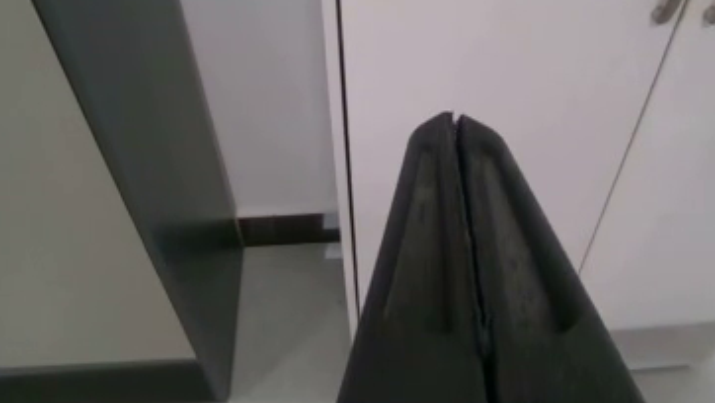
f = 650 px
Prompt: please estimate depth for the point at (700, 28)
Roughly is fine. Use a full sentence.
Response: Looking through the camera, the point at (700, 28) is about 0.43 m away.

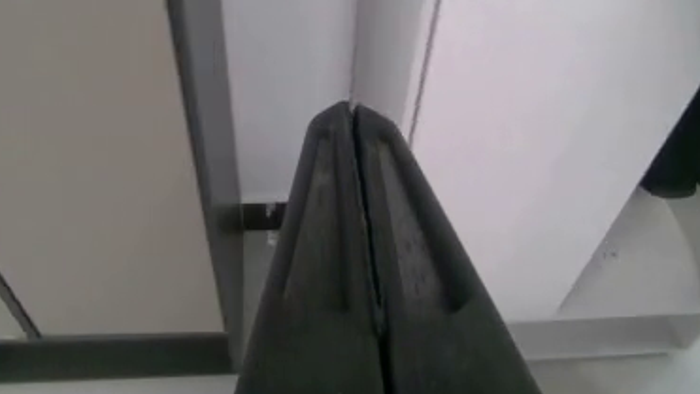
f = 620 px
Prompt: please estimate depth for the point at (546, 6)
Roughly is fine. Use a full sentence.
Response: Looking through the camera, the point at (546, 6) is about 0.43 m away.

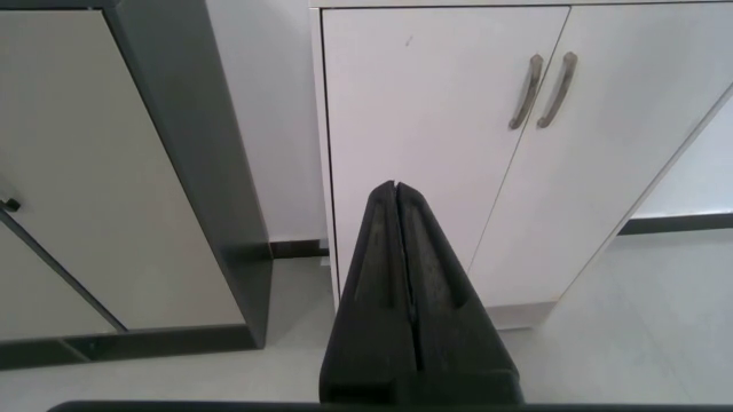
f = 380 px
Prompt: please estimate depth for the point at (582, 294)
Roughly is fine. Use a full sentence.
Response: Looking through the camera, the point at (582, 294) is about 0.95 m away.

